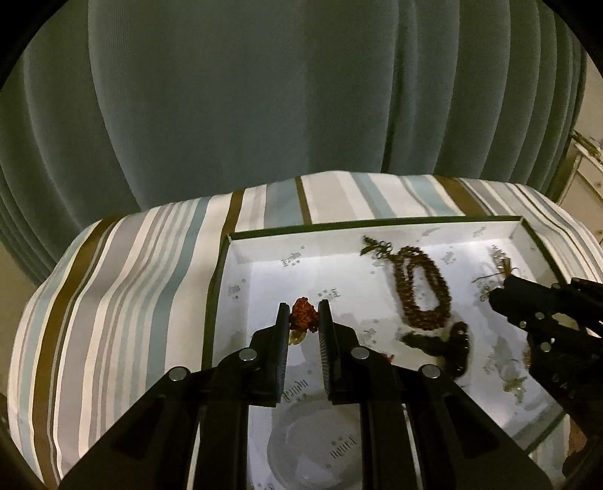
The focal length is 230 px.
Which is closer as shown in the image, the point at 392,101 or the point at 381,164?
the point at 392,101

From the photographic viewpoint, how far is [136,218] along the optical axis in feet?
0.902

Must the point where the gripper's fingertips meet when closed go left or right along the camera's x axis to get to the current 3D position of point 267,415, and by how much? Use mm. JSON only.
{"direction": "left", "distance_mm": 23}

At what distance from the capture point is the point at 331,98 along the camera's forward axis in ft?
1.302

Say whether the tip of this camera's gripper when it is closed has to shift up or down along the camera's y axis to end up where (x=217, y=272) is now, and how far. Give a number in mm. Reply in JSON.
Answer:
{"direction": "up", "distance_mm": 20}

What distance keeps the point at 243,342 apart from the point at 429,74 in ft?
2.005

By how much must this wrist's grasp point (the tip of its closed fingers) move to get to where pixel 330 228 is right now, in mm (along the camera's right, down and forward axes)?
(21, -53, 50)

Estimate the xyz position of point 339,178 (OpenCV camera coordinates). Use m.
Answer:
(0.046, -0.096, 0.291)

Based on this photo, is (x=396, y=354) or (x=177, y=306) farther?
(x=177, y=306)

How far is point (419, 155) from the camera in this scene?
1.733 ft

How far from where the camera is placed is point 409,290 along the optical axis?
163 mm

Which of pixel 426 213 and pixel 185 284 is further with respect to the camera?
pixel 426 213

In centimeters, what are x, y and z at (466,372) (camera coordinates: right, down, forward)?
(11.9, 8.9, 12.0)

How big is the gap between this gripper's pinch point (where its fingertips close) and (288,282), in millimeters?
55

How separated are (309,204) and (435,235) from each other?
13.8cm

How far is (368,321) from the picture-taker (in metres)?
0.157

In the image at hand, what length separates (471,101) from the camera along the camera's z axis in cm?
42.7

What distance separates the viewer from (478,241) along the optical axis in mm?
201

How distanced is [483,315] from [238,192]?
0.327 metres

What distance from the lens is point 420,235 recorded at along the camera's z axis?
7.52 inches

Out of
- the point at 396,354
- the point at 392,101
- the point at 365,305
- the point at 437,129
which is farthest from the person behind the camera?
the point at 437,129

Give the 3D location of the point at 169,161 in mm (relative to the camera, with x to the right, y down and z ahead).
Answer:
(-318, -211, 444)

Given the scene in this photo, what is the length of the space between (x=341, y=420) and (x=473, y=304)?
14.4cm

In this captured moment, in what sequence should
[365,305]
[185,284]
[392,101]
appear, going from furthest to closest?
[392,101] → [185,284] → [365,305]

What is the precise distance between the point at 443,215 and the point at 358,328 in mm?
199

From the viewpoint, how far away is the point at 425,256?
184 mm

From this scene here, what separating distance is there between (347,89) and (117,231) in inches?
19.27
